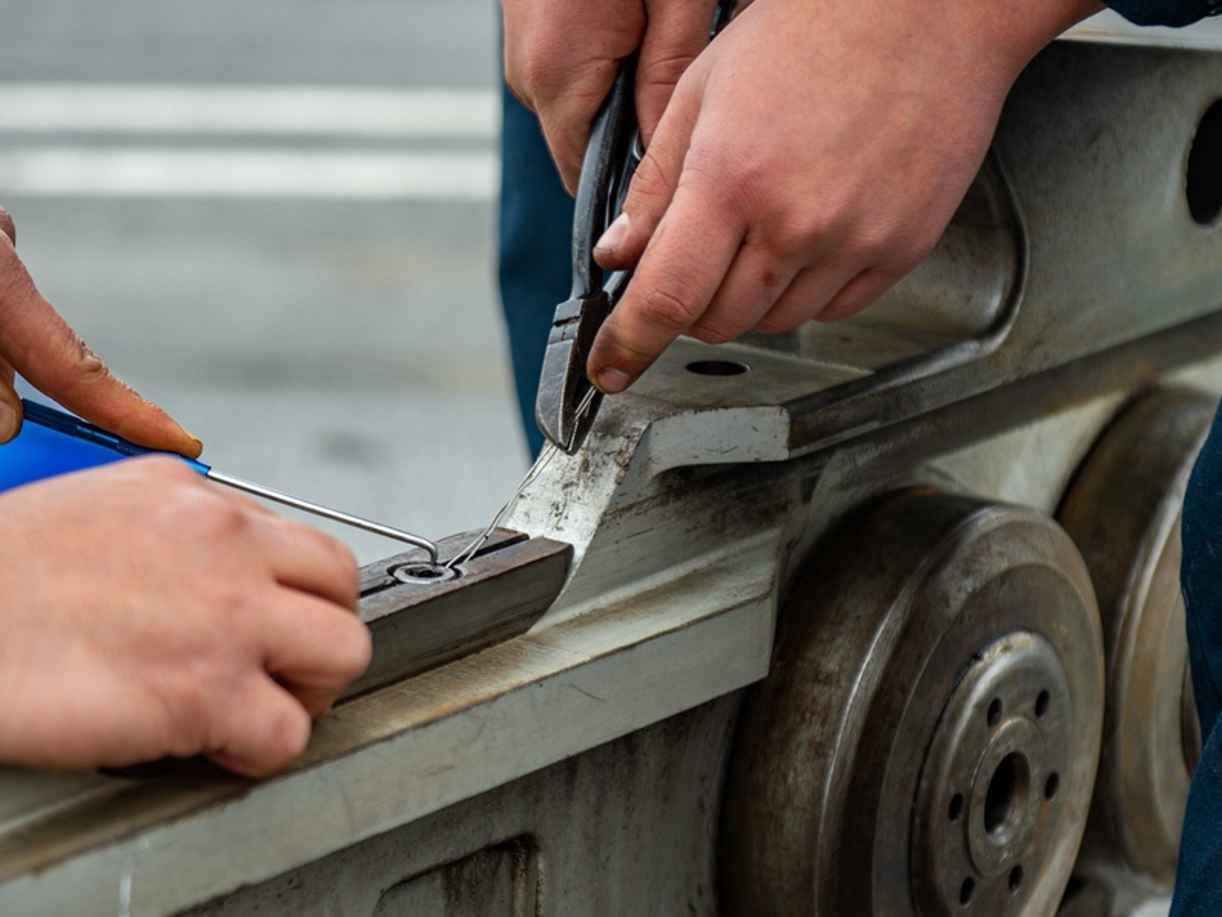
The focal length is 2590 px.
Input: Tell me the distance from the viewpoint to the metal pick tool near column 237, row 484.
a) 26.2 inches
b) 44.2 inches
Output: a
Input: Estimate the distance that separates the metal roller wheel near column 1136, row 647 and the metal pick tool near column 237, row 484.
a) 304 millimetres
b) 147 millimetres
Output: a
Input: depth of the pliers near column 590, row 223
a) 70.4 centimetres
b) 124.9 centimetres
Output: a
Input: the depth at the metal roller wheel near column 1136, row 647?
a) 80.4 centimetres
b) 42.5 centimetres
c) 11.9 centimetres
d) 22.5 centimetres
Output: a
